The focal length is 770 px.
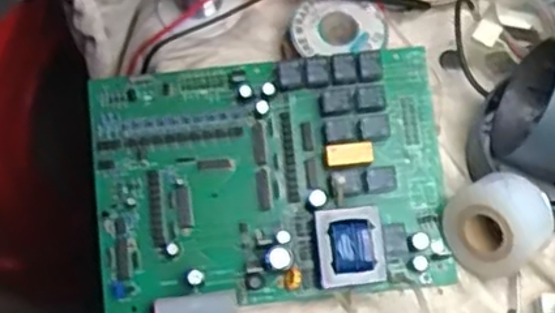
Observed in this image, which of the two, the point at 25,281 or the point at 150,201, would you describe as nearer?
the point at 150,201

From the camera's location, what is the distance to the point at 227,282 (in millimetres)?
495

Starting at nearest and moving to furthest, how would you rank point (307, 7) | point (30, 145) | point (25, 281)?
1. point (307, 7)
2. point (30, 145)
3. point (25, 281)

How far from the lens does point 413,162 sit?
20.09 inches

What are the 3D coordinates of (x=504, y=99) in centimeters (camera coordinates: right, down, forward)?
(15.2, -3.8, 52.3)

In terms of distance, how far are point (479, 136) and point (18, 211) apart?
0.62 meters

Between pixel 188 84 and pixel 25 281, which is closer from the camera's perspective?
pixel 188 84

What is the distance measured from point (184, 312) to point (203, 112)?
13.1cm

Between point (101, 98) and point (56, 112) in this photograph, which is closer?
point (101, 98)

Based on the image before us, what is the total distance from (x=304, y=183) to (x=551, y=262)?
17.0 centimetres

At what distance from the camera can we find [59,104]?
89.7 centimetres

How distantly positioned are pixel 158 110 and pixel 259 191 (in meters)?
0.09

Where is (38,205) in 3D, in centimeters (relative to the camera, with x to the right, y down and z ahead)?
(-29.2, 6.0, 93.9)

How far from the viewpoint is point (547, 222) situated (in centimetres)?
48.1

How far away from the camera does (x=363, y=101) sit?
505 millimetres

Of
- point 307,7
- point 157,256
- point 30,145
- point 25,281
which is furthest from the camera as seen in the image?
point 25,281

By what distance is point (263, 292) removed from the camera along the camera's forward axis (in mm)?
494

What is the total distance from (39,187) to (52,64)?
0.498ft

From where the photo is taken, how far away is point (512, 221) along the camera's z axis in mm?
467

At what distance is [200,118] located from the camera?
1.671 feet

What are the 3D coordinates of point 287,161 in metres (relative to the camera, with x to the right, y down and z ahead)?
(0.007, 0.003, 0.509)

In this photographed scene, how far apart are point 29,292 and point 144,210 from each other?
0.63 metres

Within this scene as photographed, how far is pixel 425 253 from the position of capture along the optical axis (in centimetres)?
49.5
